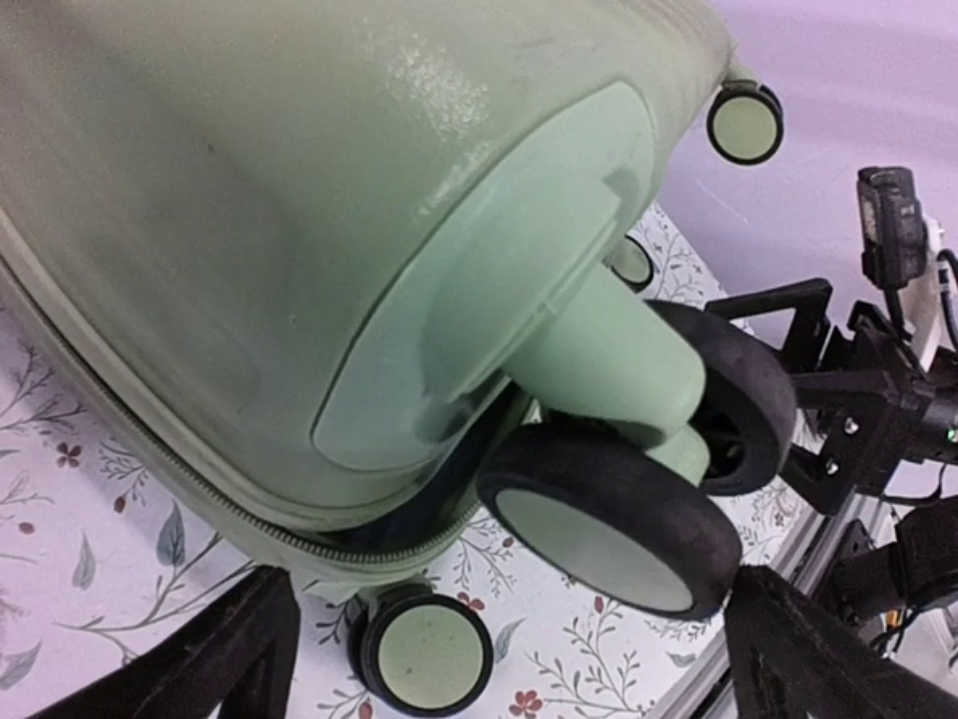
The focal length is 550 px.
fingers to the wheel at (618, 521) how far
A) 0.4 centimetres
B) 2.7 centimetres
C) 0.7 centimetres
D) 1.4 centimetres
B
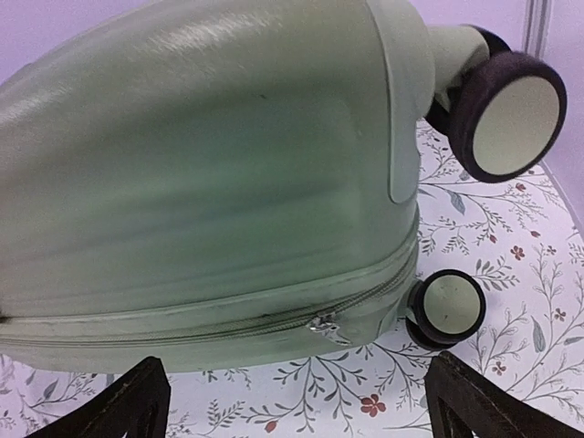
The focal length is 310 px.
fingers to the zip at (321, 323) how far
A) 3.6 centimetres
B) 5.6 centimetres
B
